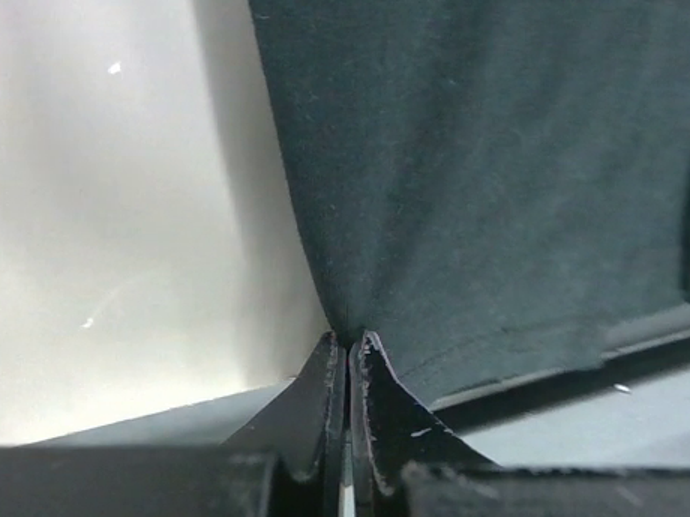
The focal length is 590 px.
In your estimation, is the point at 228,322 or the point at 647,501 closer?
the point at 647,501

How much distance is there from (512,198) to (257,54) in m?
0.08

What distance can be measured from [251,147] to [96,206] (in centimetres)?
3.7

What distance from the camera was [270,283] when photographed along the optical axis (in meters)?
0.15

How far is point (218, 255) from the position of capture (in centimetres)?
14.6

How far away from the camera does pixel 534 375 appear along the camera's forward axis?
217mm

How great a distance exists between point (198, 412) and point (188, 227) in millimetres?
57

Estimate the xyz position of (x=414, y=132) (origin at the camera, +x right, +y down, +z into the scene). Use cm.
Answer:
(1.7, -3.2, 14.8)

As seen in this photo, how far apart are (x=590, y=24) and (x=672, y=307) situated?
0.12 m

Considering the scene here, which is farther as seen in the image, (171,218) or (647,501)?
(171,218)

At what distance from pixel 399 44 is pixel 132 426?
122 millimetres

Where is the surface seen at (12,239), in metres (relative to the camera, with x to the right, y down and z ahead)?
(-0.073, -0.004, 0.128)

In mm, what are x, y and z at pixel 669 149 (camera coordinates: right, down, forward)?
(99, -34, 179)

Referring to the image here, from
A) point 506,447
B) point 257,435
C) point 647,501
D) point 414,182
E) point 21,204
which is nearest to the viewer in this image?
point 647,501

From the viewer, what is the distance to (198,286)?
148 mm

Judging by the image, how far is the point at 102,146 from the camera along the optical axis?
0.13 m

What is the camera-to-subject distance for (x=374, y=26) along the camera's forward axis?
0.13 metres

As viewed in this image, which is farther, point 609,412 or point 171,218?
point 609,412

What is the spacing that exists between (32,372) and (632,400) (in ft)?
0.69

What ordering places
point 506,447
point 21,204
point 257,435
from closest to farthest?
point 257,435
point 21,204
point 506,447

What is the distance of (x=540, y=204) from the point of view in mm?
170

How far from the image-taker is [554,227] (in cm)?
17.6

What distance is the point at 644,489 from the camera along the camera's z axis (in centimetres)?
3.2
